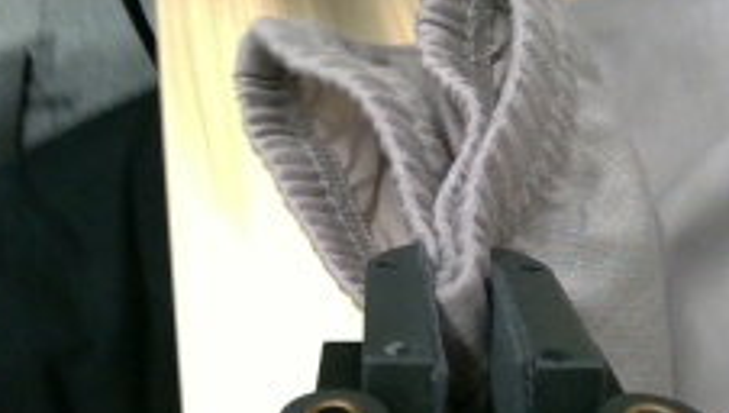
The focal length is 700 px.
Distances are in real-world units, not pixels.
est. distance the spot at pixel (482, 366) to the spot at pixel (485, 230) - 0.021 m.
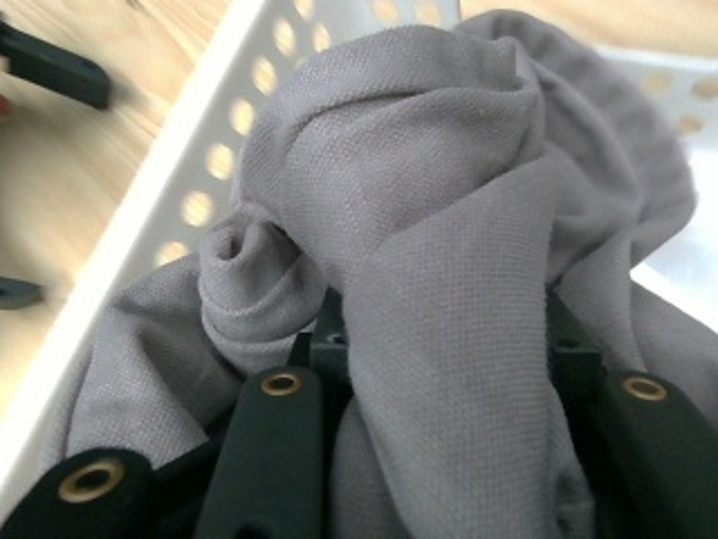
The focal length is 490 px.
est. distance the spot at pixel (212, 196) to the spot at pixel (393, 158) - 0.052 m.
